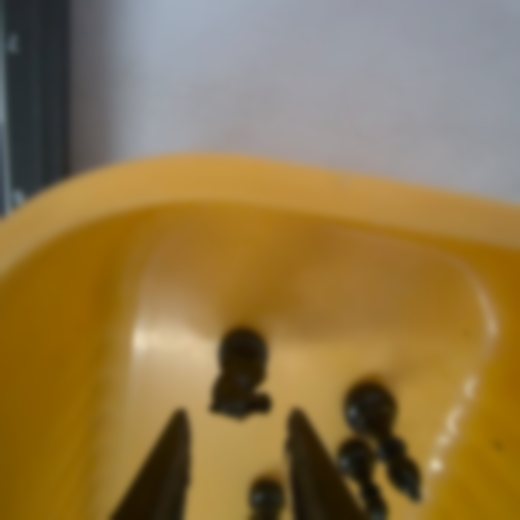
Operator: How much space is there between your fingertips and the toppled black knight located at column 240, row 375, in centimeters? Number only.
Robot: 1.4
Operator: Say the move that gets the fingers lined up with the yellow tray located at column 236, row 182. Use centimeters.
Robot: right by 0.1 and up by 7.6
